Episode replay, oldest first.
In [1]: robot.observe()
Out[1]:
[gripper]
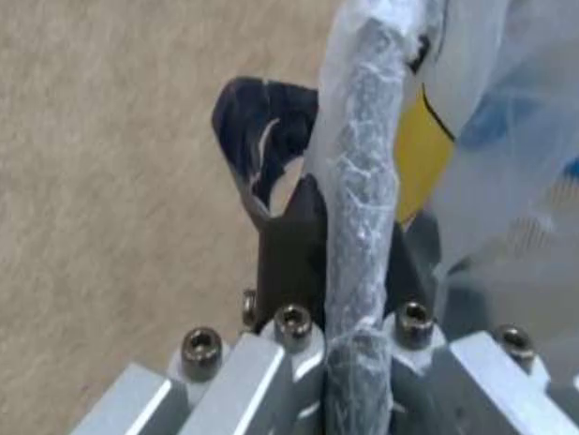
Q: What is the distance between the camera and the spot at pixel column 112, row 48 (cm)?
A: 48
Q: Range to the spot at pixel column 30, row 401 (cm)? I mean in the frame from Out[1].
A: 38
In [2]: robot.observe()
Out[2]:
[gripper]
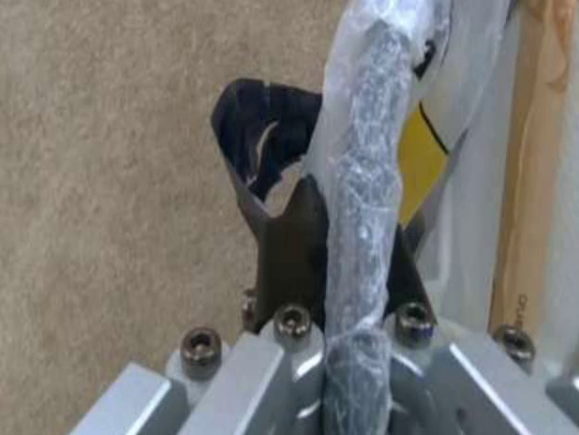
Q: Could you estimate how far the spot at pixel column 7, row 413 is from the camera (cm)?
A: 36
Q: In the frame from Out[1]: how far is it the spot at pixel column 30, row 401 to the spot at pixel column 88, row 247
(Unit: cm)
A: 11
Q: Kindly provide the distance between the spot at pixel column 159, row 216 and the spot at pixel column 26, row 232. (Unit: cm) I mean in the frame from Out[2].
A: 12
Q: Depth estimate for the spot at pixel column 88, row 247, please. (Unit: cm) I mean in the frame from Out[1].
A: 42
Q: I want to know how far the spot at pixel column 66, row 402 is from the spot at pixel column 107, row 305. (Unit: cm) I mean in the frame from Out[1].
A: 7
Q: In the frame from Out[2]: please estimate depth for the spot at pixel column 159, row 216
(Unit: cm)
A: 41
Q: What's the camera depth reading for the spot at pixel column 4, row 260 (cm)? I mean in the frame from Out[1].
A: 41
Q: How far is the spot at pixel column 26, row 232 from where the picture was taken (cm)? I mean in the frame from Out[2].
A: 40
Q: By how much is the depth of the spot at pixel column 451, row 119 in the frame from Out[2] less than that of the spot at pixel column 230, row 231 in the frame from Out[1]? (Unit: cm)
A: 28
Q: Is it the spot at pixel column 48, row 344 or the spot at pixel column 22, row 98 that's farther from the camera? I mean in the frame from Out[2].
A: spot at pixel column 22, row 98
